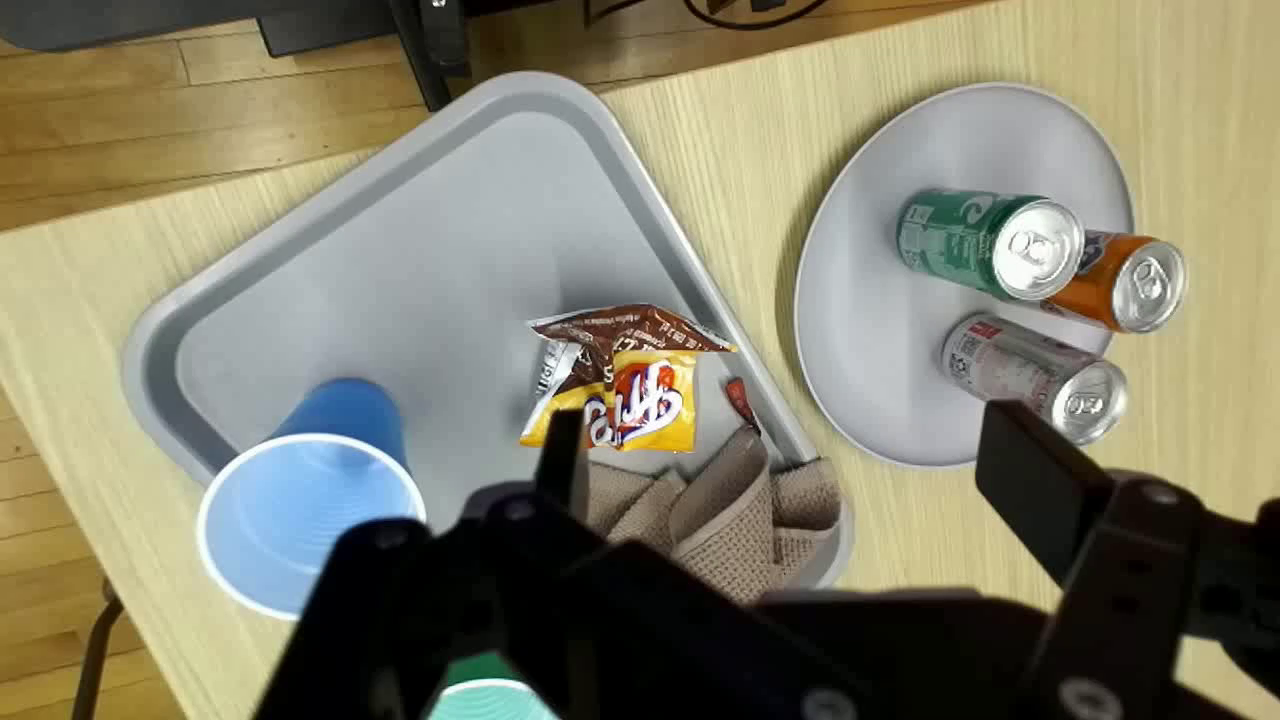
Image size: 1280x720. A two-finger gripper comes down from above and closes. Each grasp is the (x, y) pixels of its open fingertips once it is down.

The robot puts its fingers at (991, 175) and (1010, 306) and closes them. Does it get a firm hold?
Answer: Yes

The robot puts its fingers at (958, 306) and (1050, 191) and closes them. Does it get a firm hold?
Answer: Yes

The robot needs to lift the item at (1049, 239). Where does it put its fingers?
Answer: [[979, 312], [1020, 175]]

